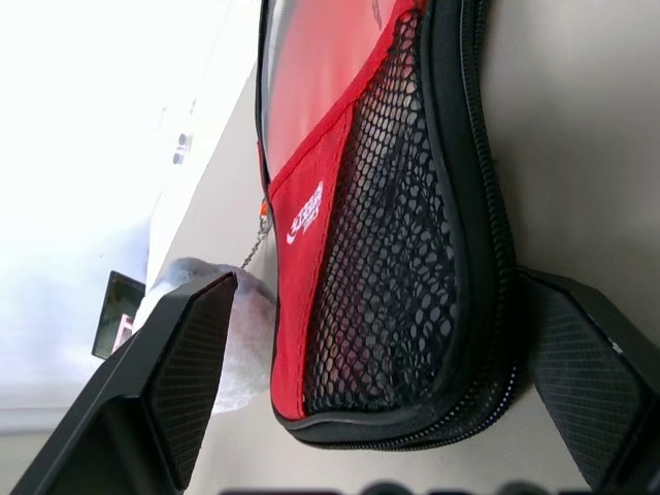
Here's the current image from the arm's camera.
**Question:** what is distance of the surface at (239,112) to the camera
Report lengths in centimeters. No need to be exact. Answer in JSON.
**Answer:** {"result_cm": 35}

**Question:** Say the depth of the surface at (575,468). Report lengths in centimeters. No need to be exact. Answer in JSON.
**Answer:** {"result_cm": 8}

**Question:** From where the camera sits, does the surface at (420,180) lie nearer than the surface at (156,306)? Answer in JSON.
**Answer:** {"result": false}

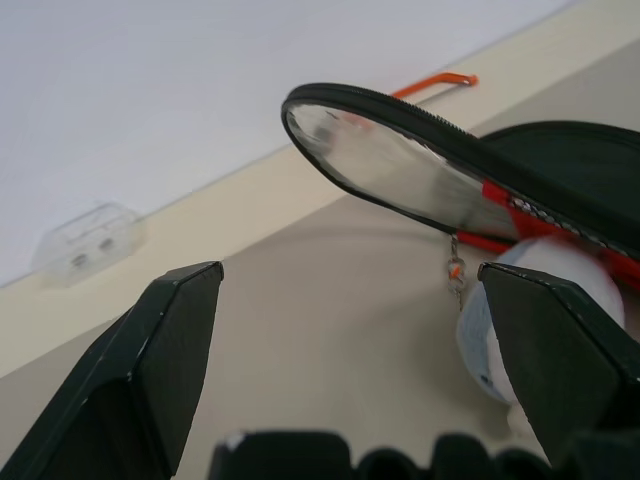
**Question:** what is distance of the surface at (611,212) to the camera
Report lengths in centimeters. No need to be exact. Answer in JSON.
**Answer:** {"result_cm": 14}

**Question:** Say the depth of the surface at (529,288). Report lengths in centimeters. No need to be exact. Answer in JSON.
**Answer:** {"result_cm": 8}

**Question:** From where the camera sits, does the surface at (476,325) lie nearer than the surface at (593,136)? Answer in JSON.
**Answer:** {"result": true}

